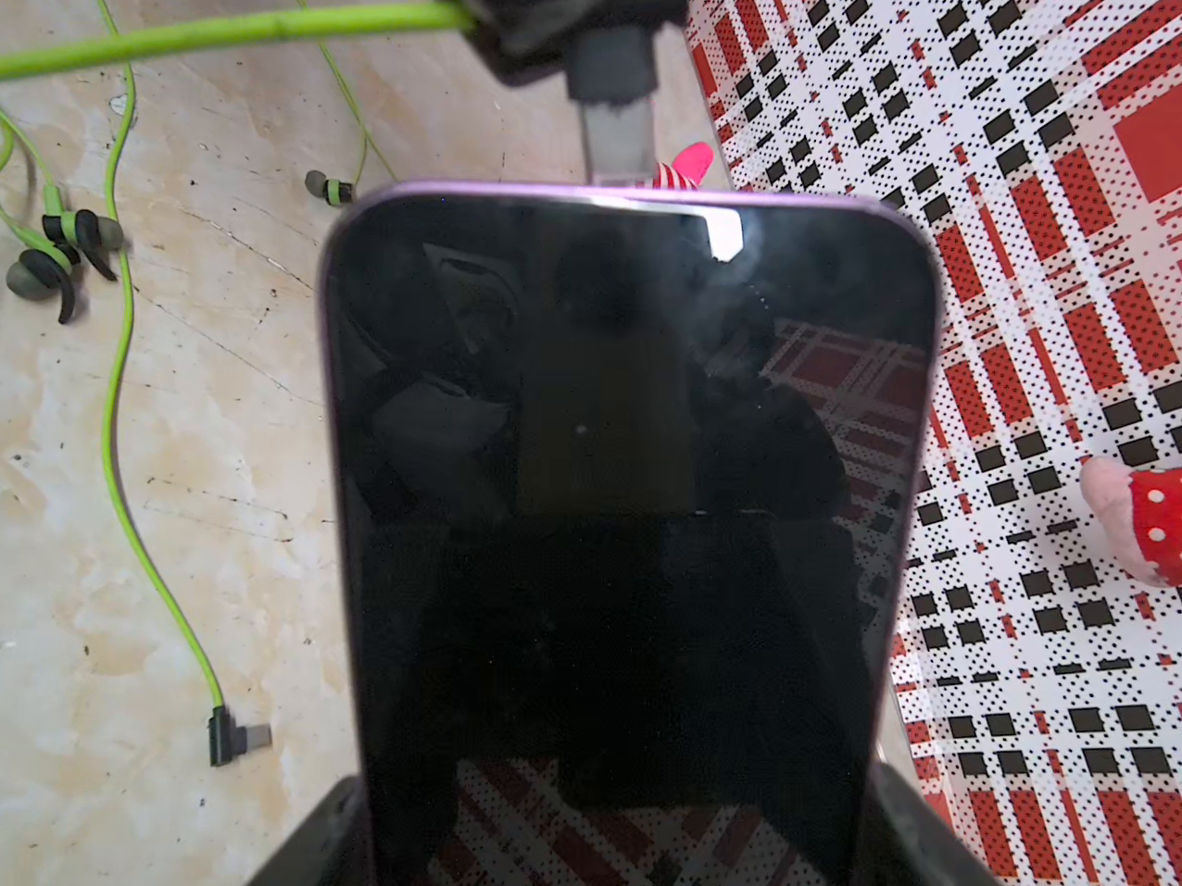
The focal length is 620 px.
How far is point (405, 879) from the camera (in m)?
0.090
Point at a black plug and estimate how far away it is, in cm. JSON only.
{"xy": [232, 738], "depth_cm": 24.5}
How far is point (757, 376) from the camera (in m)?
0.077
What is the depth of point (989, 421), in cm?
57.3
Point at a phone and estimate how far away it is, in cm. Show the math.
Location: (628, 379)
Endpoints: (345, 606), (891, 621)
Size in pixels = sqrt((891 - 345)^2 + (621 - 606)^2) = 546 px
Physical size: about 7.2 cm
Depth = focal length * physical size / size in pixels = 620 * 7.2 / 546 = 8.2 cm
